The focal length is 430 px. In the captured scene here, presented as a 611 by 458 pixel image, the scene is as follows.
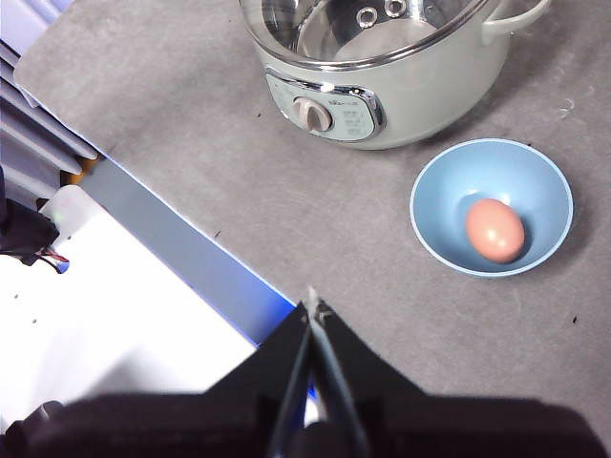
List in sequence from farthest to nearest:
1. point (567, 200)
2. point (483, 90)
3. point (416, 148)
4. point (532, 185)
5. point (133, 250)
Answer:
point (133, 250) > point (416, 148) > point (483, 90) > point (532, 185) > point (567, 200)

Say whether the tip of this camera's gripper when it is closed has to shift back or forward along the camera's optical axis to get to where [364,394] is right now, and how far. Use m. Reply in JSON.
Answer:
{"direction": "back", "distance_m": 0.055}

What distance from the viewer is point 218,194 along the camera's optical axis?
1.629 feet

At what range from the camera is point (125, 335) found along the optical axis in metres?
0.464

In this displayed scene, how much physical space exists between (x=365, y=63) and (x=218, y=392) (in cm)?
29.9

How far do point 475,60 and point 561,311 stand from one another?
21.6 centimetres

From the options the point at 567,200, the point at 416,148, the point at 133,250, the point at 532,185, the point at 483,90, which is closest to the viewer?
the point at 567,200

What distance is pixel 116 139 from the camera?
0.577m

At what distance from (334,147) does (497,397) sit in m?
0.287

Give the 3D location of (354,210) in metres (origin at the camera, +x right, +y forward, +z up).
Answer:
(0.043, 0.440, 0.018)

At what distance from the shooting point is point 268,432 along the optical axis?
65 millimetres

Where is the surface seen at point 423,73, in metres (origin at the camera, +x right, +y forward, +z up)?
(0.087, 0.339, 0.121)

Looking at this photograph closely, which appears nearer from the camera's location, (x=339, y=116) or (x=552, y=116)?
(x=339, y=116)

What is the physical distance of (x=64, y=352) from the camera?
47.7 centimetres

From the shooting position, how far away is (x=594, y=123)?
0.401 meters

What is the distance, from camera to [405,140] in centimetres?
40.8

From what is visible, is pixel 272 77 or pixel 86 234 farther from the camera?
pixel 86 234

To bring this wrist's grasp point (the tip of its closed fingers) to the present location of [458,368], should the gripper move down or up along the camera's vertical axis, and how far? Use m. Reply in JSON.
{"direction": "down", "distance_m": 0.091}

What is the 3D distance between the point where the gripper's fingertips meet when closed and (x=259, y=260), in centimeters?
31.9

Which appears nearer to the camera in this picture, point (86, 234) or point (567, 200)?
point (567, 200)

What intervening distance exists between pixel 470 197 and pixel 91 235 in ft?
1.439

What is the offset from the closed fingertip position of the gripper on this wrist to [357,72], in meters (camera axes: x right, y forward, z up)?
(0.034, 0.199, 0.146)

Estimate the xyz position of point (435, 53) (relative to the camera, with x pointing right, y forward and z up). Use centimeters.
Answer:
(9.3, 32.8, 13.2)

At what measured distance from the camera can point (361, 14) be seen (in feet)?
1.554

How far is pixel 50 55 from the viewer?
69.7 centimetres

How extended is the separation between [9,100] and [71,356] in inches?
48.90

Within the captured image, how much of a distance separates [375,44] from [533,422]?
47.3cm
